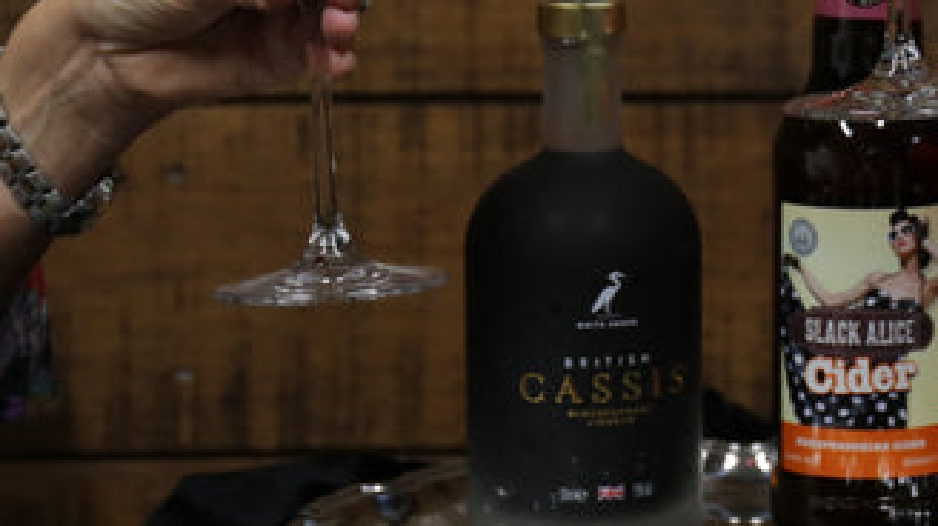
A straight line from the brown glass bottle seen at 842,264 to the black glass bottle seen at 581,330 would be 0.097 m long.
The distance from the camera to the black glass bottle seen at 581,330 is 1.097 m.
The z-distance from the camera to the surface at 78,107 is 1.240 m.
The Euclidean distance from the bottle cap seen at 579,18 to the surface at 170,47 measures 0.218 m.
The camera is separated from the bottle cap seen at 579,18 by 1.105 m.
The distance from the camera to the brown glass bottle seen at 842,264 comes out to 1.118 m.
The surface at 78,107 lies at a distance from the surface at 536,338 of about 0.247 m.
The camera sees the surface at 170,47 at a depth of 1.245 m.
